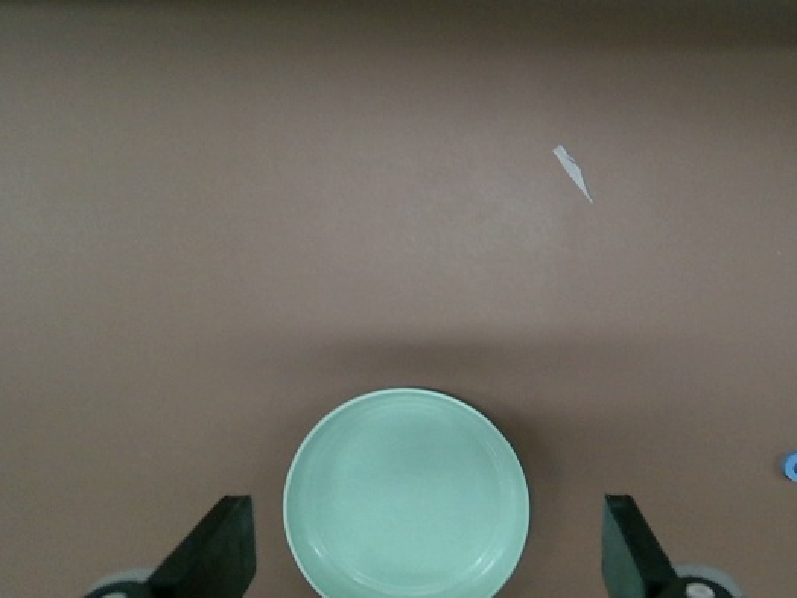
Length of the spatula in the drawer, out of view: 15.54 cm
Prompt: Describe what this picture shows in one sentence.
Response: A pale green round plate sits on a plain brown surface between two dark gripper fingers, with a small white scrap farther up and part of a small blue object at the right edge.

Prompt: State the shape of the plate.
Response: Round

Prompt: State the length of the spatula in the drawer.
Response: 15.54 cm

Prompt: Tell me the sideways distance I'd have to cover to line up with the green plate seen at (406, 507). [m] Reply in plain English.
Response: Roughly 0.041 metres to the left for the green plate seen at (406, 507).

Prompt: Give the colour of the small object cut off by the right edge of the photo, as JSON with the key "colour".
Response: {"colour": "blue"}

